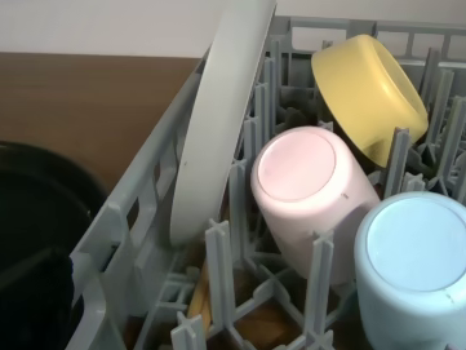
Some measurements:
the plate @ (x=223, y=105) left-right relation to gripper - Left
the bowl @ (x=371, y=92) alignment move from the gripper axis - 3.0 inches to the right; 1.9 inches down
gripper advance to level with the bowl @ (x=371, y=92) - 9.3 inches
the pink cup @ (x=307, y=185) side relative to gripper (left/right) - Right
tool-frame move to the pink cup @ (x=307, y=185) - 0.7 inches to the right; 2.1 inches down; 4.5 inches forward
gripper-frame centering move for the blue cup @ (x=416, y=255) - 2.5 inches to the right; 2.4 inches down
